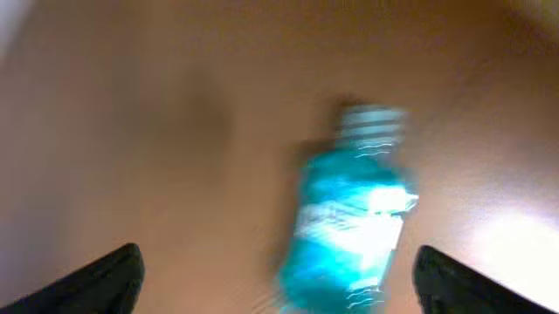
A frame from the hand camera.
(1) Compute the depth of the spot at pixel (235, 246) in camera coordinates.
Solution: 25.9 centimetres
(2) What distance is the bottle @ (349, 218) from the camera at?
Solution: 20.6 centimetres
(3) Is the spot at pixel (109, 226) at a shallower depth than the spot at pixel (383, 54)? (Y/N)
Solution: N
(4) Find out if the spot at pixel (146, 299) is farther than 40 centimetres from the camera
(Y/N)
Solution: N
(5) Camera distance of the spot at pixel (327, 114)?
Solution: 23.7 centimetres
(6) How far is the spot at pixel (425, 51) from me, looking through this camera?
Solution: 22.1 centimetres
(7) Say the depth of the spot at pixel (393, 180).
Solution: 21.2 centimetres
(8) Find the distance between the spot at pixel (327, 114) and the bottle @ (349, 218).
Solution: 8.6 centimetres
